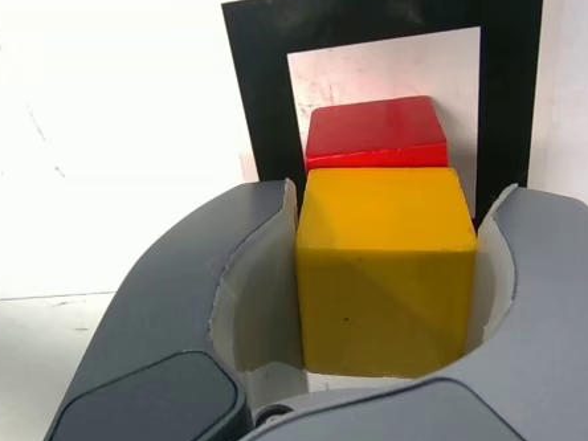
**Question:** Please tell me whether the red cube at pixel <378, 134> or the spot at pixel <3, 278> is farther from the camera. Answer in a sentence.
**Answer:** Of the two, the red cube at pixel <378, 134> and the spot at pixel <3, 278>, the farther is the spot at pixel <3, 278>.

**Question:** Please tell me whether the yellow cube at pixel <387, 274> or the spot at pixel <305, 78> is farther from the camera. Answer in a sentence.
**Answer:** Of the two, the yellow cube at pixel <387, 274> and the spot at pixel <305, 78>, the farther is the spot at pixel <305, 78>.

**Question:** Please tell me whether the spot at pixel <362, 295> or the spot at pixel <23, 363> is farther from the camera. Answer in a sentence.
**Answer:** Of the two, the spot at pixel <362, 295> and the spot at pixel <23, 363>, the farther is the spot at pixel <23, 363>.

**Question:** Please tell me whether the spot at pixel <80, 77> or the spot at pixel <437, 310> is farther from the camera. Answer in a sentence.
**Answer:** Of the two, the spot at pixel <80, 77> and the spot at pixel <437, 310>, the farther is the spot at pixel <80, 77>.

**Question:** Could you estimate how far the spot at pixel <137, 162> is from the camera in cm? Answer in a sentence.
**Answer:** From the viewpoint of this photo, the spot at pixel <137, 162> is 20 cm away.

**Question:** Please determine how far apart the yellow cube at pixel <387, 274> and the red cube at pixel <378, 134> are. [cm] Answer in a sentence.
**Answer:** The 3D distance between the yellow cube at pixel <387, 274> and the red cube at pixel <378, 134> comes to 5 cm.

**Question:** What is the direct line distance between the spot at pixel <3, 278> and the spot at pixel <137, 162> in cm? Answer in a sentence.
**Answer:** As the crow flies, the spot at pixel <3, 278> to the spot at pixel <137, 162> is 10 cm.

